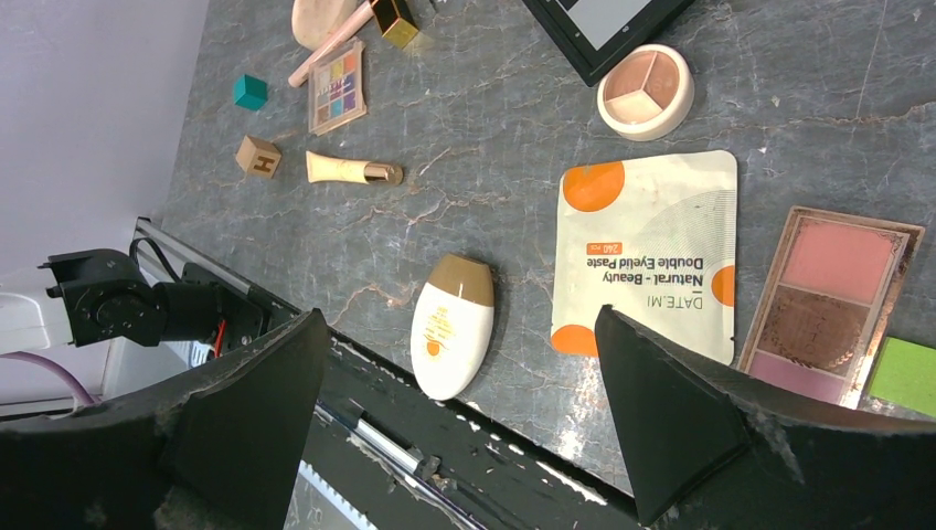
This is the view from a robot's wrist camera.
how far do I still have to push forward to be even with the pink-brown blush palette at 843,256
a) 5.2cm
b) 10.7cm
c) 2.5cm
a) 5.2cm

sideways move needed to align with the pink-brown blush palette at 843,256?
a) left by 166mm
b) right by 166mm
b) right by 166mm

